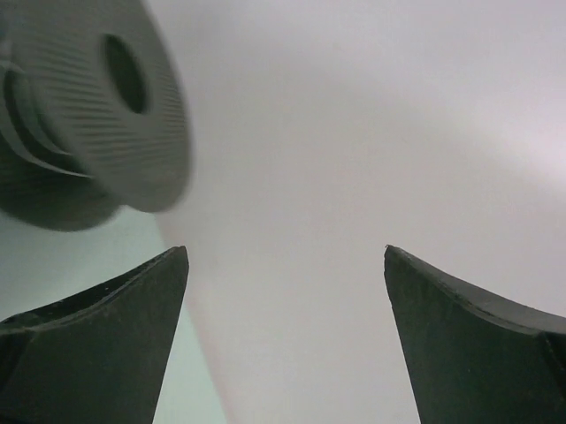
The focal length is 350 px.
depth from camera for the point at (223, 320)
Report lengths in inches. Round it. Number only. 16
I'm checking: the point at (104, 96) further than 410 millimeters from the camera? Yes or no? no
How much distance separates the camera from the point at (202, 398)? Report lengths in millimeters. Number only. 390
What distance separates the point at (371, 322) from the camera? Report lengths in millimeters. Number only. 403
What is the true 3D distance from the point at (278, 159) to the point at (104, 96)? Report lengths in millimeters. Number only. 176
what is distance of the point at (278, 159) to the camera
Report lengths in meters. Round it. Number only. 0.35
